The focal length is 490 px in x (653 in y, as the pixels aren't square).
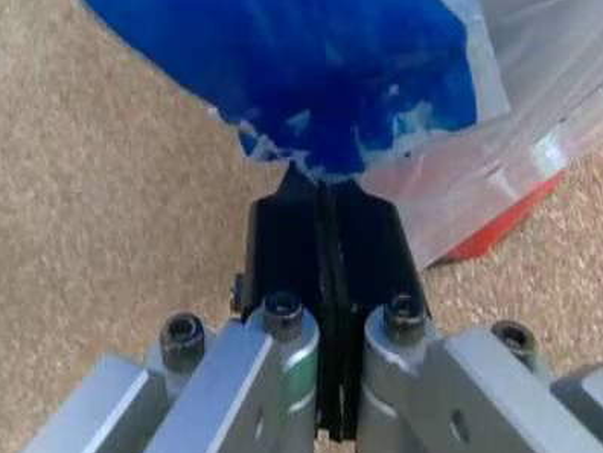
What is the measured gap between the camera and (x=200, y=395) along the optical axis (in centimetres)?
7.3

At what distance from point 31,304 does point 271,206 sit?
265 millimetres

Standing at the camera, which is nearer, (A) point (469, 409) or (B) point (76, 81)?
(A) point (469, 409)

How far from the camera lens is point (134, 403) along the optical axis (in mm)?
75

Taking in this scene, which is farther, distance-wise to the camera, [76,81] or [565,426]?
[76,81]

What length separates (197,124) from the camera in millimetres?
343

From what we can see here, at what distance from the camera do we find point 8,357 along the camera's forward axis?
0.314m

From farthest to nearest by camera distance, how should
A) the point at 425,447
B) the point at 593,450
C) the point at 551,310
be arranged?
the point at 551,310
the point at 425,447
the point at 593,450

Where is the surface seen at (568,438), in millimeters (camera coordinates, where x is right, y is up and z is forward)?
(33, -20, 65)

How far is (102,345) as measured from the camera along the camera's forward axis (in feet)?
1.015

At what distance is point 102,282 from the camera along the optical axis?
320 mm

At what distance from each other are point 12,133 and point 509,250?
0.353 meters

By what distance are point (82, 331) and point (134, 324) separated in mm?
35

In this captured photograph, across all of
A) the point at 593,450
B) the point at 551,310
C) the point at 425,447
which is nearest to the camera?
the point at 593,450

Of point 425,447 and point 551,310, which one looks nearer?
point 425,447

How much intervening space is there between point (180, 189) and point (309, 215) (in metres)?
0.227

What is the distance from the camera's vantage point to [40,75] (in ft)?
1.208

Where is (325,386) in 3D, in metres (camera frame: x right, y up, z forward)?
(0.005, -0.025, 0.106)

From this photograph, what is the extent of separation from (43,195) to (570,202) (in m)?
0.350

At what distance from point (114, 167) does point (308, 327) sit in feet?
0.927

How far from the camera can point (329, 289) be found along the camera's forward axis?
105 mm

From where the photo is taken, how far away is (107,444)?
0.070 m

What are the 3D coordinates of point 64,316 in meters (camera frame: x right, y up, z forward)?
(-0.154, -0.044, 0.317)
